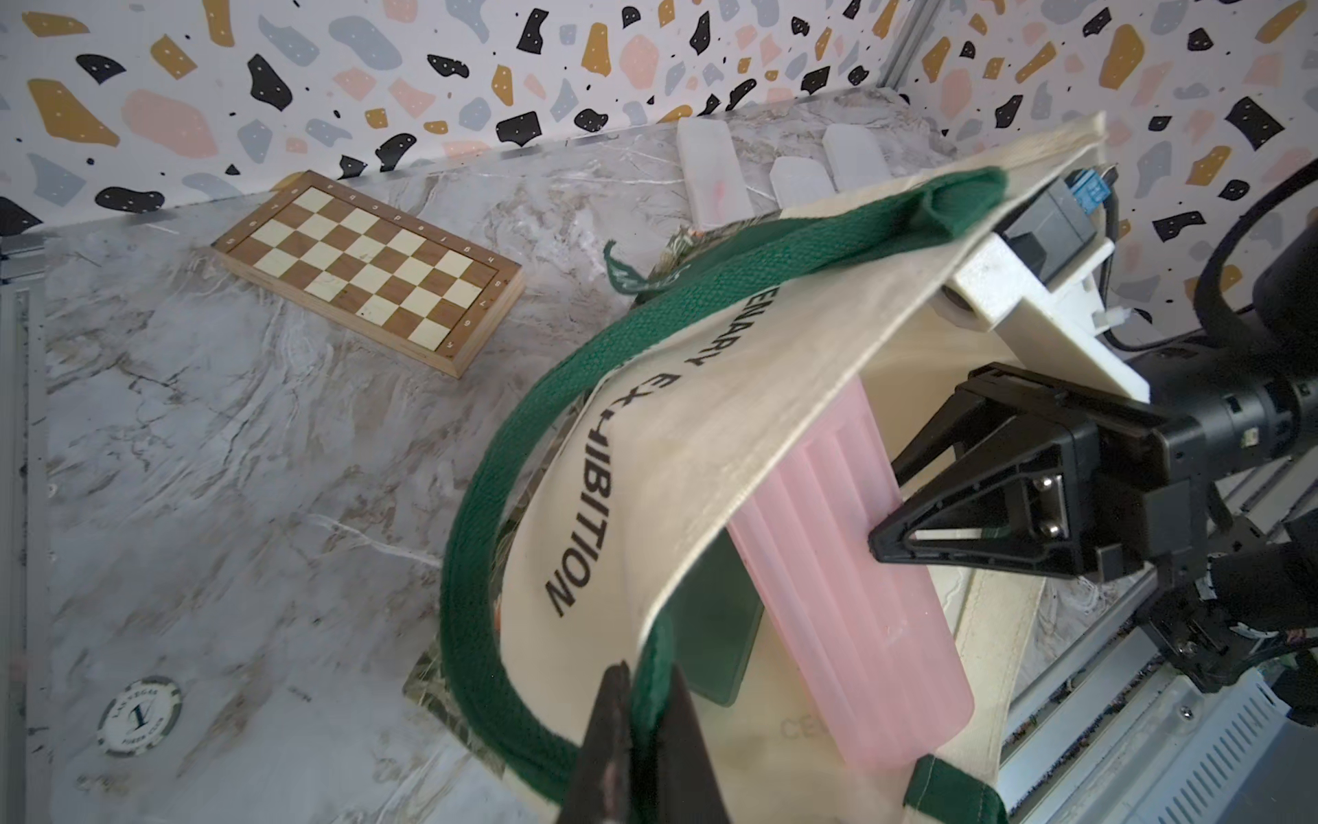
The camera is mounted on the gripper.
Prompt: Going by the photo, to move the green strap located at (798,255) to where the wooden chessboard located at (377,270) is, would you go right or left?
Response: Left

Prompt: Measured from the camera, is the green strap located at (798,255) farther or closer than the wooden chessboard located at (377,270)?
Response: Closer

